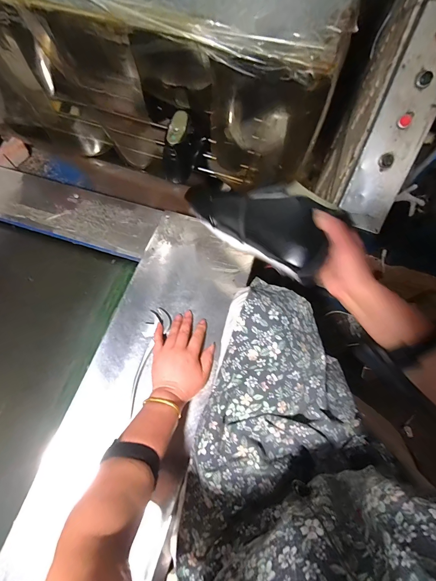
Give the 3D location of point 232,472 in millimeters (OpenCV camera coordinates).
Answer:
(20, 240, 376)

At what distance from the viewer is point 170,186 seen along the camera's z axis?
2.487ft

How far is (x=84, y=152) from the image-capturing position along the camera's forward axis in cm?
77.3

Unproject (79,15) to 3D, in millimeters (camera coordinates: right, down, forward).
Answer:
(-210, -416, 430)

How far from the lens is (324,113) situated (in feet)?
1.598

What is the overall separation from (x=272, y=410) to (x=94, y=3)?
63.4 cm

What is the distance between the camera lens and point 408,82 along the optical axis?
2.182 feet

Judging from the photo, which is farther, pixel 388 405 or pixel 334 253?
pixel 388 405

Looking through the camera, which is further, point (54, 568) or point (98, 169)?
point (98, 169)

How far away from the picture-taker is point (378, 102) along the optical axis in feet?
2.352

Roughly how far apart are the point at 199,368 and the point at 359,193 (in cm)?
63.4

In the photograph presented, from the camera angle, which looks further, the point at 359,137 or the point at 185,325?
the point at 359,137

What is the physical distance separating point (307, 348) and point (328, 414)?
0.328 feet

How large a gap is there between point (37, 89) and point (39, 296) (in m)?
0.416

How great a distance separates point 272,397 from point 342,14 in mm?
497

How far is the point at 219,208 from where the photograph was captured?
0.475 metres

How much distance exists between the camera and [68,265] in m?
0.609

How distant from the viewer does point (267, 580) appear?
219 millimetres

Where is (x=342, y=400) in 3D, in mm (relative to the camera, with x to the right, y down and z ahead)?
(204, 181, 468)

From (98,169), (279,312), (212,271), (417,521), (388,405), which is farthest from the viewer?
(388,405)

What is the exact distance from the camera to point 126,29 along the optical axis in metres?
0.432

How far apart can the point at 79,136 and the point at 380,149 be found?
2.544 feet

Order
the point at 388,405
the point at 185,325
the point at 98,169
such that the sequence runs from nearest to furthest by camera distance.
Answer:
the point at 185,325 → the point at 98,169 → the point at 388,405
